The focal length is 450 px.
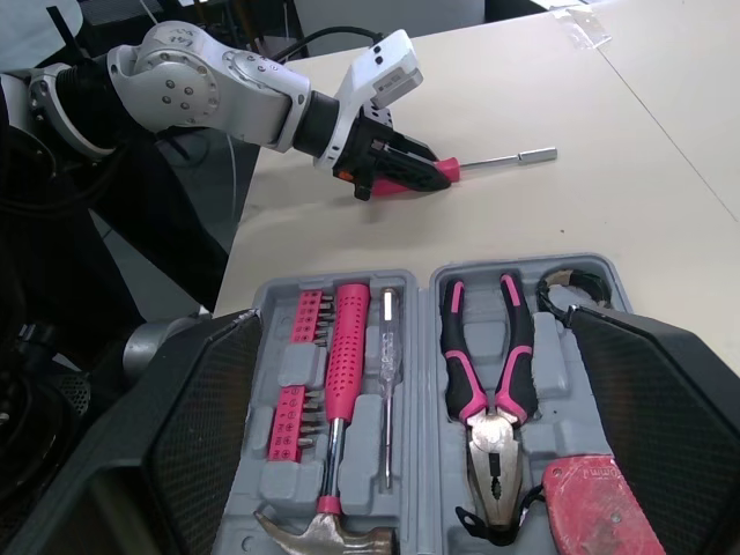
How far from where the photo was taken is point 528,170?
0.404 m

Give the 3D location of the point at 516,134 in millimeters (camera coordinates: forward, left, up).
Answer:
(444, -143, 141)

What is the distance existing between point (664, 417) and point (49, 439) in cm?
35.8

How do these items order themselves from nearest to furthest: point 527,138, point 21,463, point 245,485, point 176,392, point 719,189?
1. point 176,392
2. point 245,485
3. point 21,463
4. point 719,189
5. point 527,138

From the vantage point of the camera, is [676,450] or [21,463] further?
[21,463]

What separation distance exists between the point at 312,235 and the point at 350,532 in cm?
24.1

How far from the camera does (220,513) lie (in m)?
0.076

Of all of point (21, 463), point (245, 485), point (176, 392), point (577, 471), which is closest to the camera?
point (176, 392)

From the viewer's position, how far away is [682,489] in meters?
0.065

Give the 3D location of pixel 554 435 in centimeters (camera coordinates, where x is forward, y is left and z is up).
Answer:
(23.4, -9.6, -8.2)

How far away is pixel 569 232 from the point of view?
1.129 feet

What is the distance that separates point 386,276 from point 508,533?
172mm

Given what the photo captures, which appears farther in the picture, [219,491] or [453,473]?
[453,473]

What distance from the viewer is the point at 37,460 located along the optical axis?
0.291m

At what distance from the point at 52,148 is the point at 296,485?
294 mm

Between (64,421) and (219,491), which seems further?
(64,421)

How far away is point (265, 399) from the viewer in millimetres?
286

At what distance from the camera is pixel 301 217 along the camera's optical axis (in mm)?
416

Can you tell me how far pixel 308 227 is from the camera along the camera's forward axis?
405 mm

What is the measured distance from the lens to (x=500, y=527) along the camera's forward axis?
0.210 metres

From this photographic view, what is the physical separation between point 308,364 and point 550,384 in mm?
144

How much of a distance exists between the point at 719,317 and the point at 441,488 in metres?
0.203

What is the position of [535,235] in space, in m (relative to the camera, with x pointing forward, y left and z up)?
(0.349, -0.127, 0.033)
